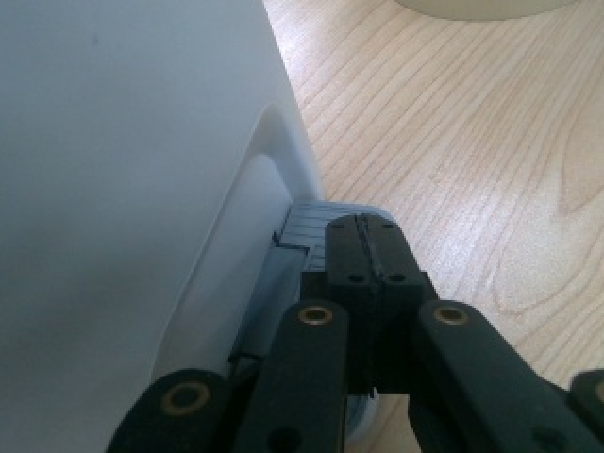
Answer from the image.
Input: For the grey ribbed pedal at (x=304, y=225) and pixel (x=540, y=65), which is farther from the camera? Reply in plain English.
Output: Farther: pixel (x=540, y=65)
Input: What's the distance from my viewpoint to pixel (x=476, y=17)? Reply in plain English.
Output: Roughly 19.3 centimetres from the viewpoint.
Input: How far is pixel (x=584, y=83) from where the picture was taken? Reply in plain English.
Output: 16.1 centimetres.
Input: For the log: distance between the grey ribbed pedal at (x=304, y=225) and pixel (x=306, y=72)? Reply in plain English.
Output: Estimated: 12.0 centimetres.
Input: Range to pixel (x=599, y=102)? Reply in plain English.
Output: Approximately 15.5 centimetres.
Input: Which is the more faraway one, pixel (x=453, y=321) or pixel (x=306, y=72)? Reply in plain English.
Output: Pixel (x=306, y=72), it's more distant.
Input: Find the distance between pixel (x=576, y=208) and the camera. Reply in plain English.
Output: It's roughly 13.7 centimetres from the lens.
